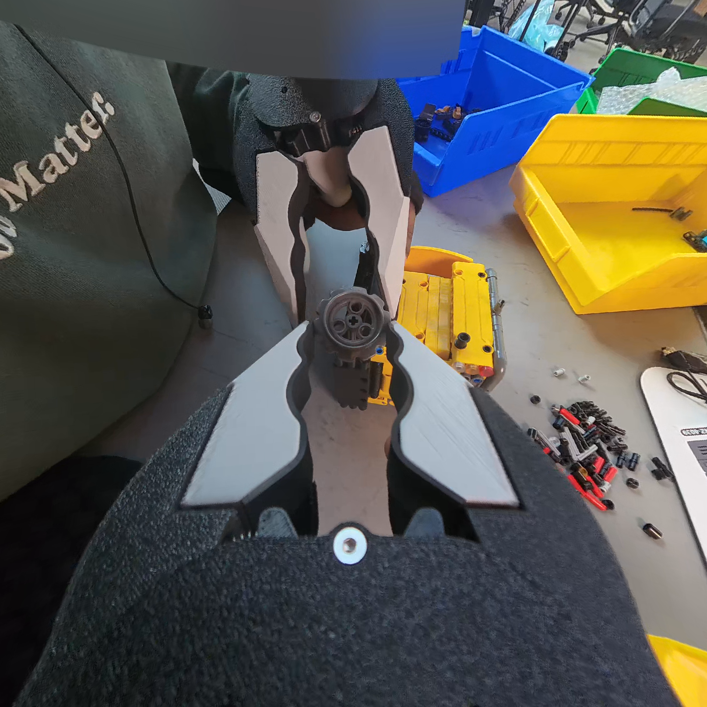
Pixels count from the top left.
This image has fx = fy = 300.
- From where this photo was taken, how far away is the surface at (475, 19)?
[1] 42.8 inches [2] 20.6 inches [3] 88.7 inches
- 3
- From where this photo was taken, how far away is the surface at (671, 599)?
[1] 8.2 inches [2] 4.4 inches
- 1
- From where this photo was taken, how far away is the surface at (580, 305)?
[1] 19.5 inches [2] 12.0 inches [3] 7.4 inches
- 2
- From where this photo was taken, how far away is the surface at (80, 409)?
[1] 7.1 inches [2] 11.0 inches
- 1
